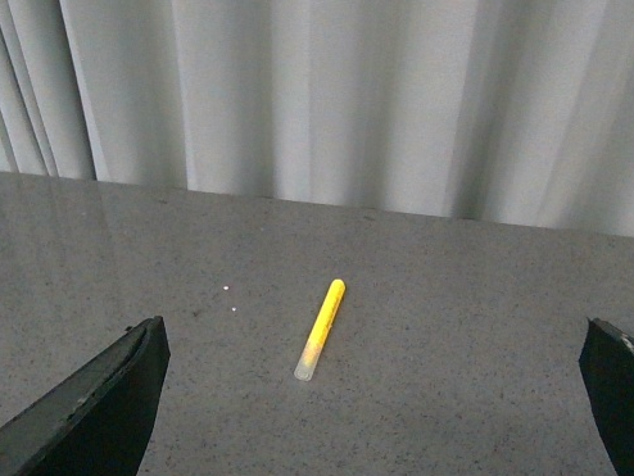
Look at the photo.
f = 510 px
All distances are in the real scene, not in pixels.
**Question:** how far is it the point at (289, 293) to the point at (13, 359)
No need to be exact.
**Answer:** 26 cm.

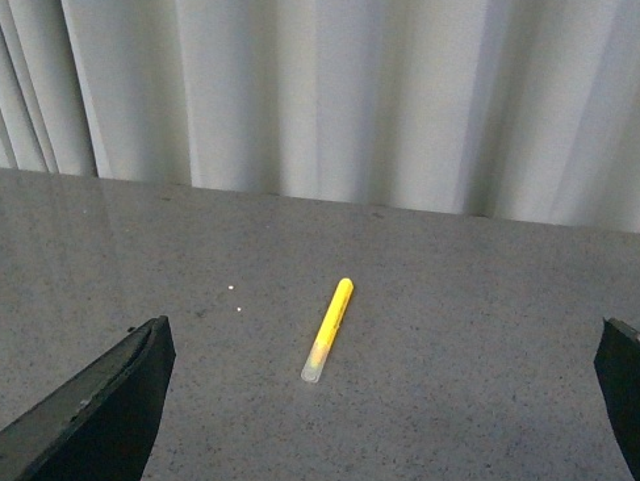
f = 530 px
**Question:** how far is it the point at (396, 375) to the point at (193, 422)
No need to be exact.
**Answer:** 17 cm.

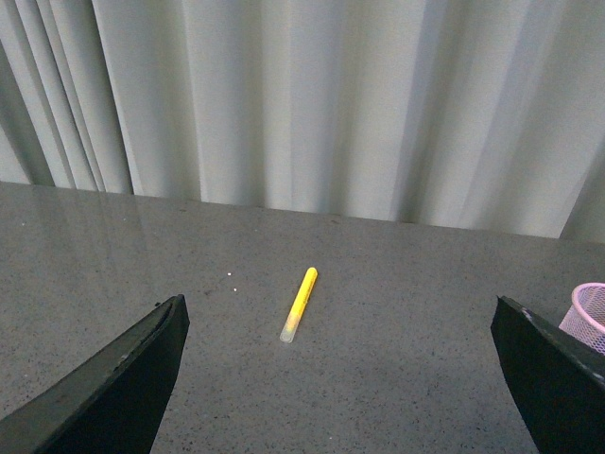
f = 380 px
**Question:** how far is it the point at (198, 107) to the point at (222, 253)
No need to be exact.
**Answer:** 24 cm.

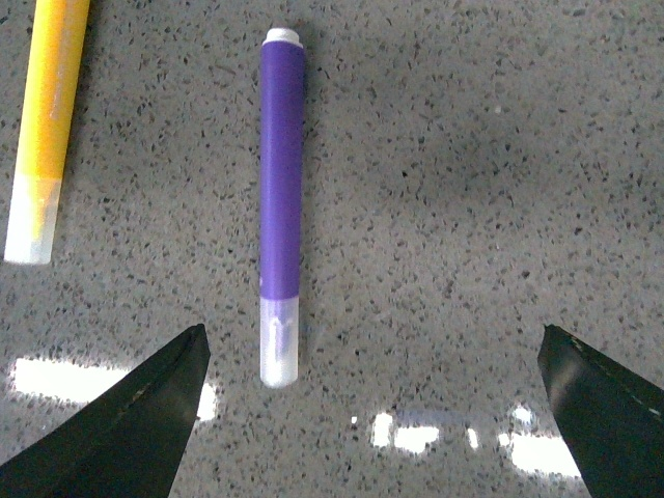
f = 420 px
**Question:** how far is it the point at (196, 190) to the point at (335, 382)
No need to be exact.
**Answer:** 10 cm.

